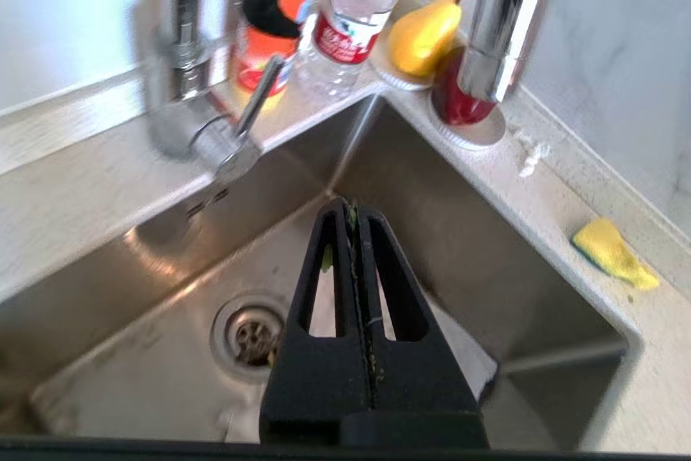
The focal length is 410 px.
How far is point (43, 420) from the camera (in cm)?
47.7
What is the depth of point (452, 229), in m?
0.539
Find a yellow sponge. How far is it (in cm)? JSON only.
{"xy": [613, 253], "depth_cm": 44.7}
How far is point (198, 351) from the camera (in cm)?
55.2
